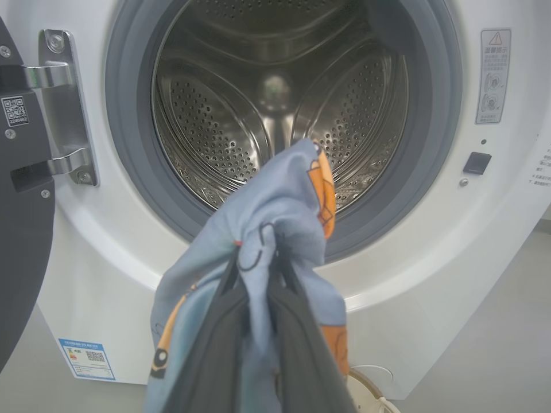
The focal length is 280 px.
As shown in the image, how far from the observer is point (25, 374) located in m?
0.457

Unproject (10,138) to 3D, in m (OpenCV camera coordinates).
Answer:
(-0.198, -0.051, 0.200)

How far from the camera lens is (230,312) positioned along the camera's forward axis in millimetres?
70

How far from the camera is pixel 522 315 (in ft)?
2.539

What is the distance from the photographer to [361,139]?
64.1cm

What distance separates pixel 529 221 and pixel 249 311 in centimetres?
37.4

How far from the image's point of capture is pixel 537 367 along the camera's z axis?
2.055 feet

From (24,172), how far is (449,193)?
0.407 m

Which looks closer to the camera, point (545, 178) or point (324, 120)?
point (545, 178)

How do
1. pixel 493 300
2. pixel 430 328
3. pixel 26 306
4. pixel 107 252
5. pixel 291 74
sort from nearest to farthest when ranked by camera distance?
pixel 26 306 < pixel 107 252 < pixel 430 328 < pixel 291 74 < pixel 493 300

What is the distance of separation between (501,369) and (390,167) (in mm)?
630

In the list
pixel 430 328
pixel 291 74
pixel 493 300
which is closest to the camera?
pixel 430 328

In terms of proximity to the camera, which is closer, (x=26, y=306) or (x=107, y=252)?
(x=26, y=306)

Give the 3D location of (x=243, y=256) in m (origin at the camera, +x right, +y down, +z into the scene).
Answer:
(-0.009, 0.015, 0.083)

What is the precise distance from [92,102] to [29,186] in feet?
0.302

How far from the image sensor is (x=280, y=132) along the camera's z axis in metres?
0.620

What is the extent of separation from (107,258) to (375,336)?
1.223ft

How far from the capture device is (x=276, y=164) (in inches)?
3.90

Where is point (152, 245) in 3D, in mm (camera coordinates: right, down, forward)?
(-148, 47, 333)

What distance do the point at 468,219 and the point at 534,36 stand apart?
0.180 metres

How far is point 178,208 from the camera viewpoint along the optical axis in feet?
1.030

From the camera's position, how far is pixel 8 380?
0.444 m

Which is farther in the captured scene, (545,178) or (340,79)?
(340,79)
